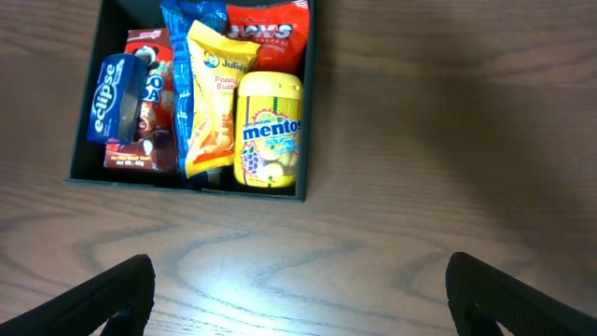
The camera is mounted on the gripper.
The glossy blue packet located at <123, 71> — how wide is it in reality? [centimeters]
Somewhere near 4.0 cm.
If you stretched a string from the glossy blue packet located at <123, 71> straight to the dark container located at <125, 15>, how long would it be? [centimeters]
About 8.6 cm.
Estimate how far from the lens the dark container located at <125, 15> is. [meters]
It's about 0.300 m away.
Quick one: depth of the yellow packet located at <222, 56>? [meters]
Approximately 0.239 m.
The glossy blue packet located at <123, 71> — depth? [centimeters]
Depth: 25.7 cm.
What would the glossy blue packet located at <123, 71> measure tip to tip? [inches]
Somewhere around 3.0 in.
